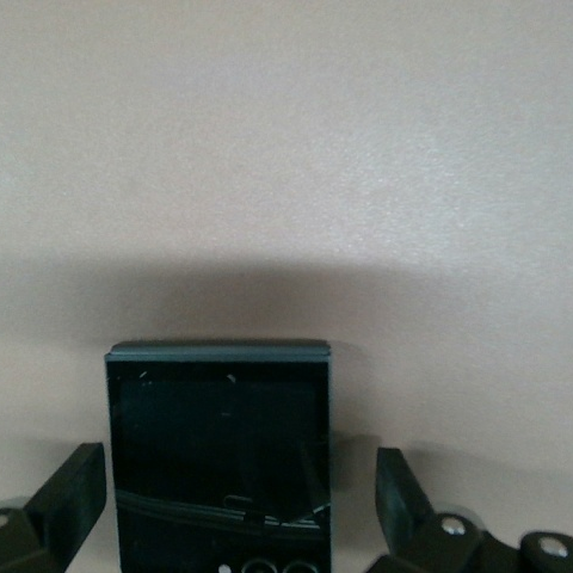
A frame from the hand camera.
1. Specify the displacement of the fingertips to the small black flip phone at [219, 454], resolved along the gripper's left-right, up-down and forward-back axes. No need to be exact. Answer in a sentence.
Relative to the gripper's fingertips, the small black flip phone at [219, 454] is positioned 1 cm left, 1 cm up and 2 cm back.
